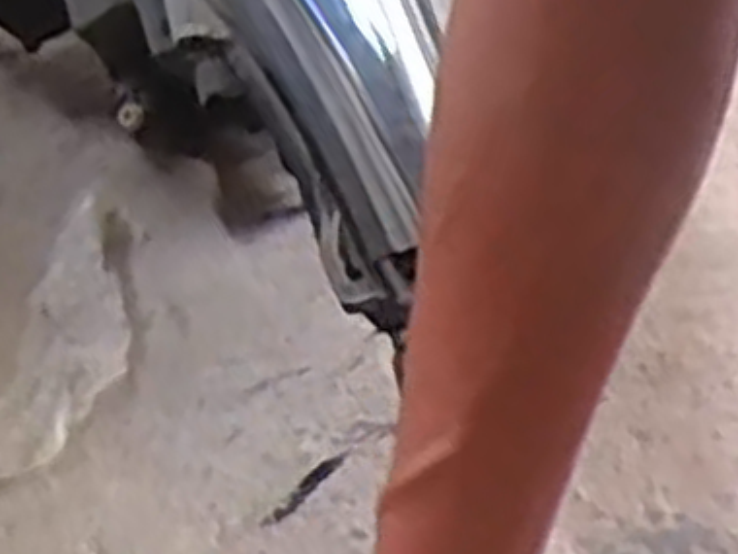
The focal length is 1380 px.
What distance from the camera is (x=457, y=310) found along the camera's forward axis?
1.341 ft

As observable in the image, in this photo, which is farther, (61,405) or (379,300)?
(61,405)

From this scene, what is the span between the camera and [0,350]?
75.0cm

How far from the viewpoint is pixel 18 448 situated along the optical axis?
0.672 m

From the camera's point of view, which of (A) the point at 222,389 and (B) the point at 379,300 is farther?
(A) the point at 222,389

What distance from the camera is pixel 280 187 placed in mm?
810

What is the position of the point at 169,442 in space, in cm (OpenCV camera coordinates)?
(-9.6, 8.0, 67.1)

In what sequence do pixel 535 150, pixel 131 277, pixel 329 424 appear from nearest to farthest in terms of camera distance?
pixel 535 150 < pixel 329 424 < pixel 131 277

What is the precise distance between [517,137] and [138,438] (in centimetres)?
34.2

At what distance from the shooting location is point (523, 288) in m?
0.402

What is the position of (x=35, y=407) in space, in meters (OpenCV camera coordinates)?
(-0.166, 0.065, 0.692)

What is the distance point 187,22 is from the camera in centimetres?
67.4

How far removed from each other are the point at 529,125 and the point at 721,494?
30.1 cm

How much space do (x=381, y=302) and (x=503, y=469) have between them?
186mm

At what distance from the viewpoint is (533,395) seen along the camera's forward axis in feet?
1.352

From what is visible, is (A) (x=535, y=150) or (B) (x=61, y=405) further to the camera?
(B) (x=61, y=405)

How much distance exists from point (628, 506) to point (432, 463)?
0.809ft

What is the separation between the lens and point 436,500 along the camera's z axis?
0.413 metres

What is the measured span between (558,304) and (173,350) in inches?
13.75

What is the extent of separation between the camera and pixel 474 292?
40.5 centimetres

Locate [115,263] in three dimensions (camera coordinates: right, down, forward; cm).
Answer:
(-13.9, -0.7, 76.2)

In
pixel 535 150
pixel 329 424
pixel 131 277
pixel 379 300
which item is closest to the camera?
pixel 535 150

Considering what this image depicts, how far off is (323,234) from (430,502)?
0.207 metres
